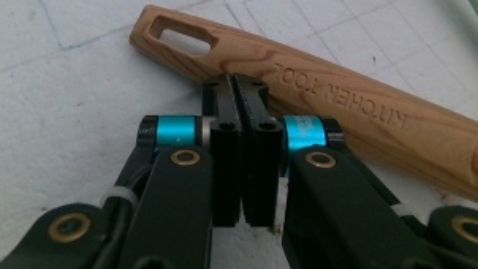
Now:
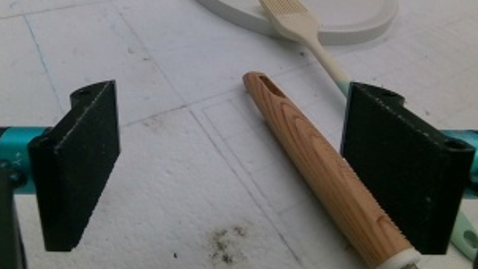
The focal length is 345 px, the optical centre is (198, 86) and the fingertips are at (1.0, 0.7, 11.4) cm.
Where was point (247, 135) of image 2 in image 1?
[309, 43]
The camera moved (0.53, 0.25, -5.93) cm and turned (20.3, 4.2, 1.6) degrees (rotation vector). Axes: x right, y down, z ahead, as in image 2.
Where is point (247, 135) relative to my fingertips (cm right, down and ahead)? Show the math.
In image 1: (309, 43)
Lens distortion: small
With the camera's turn undone = (309, 43) rotated by (-20.3, -4.2, -1.6) degrees = (284, 164)
Disparity in x = 284 - 247 = 37 px
Pixels from centre = 284 - 198 = 86 px
Depth = (focal length * move right - pixels from centre * move ahead) / disparity = (345 * 0.53 - 86 * (-5.93)) / 37 = (182.85 - (-509.98)) / 37 = 692.83 / 37 = 18.7 cm
Right of the camera = (x - centre x) * depth / focal length = (247 - 198) * 18.7 / 345 = 2.7 cm
Down from the camera = (y - centre y) * depth / focal length = (135 - 86) * 18.7 / 345 = 2.7 cm
From the fingertips = (right, down, depth) - fingertips = (2.7, 2.7, 18.7) - (1.0, 0.7, 11.4) = (1.7, 2.0, 7.3) cm
Would closing now pinch that exact spot? no
